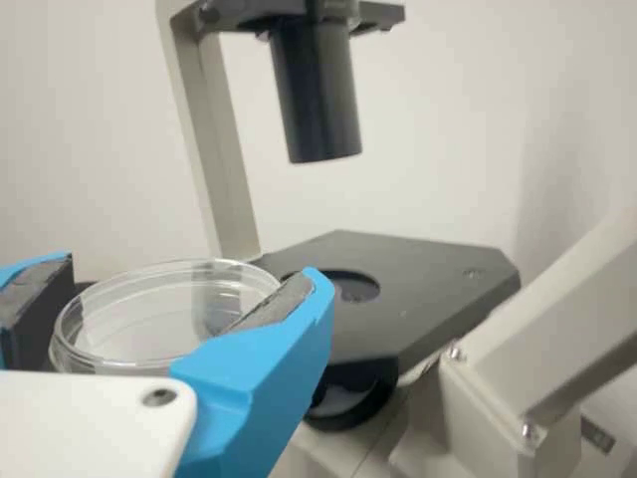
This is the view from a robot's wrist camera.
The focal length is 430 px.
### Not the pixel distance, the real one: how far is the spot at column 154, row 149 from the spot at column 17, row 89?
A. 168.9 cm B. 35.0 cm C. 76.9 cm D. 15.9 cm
B.

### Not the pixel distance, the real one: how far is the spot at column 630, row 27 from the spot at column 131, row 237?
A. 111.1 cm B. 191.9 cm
A.

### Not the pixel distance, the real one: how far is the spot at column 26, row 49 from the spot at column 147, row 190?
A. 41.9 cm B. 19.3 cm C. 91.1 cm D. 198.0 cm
A.

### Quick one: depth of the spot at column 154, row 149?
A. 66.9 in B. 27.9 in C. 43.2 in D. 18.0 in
C.

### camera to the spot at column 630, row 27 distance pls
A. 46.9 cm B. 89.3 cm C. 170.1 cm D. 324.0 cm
A.

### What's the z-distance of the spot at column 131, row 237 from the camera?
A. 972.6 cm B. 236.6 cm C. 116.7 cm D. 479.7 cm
C.

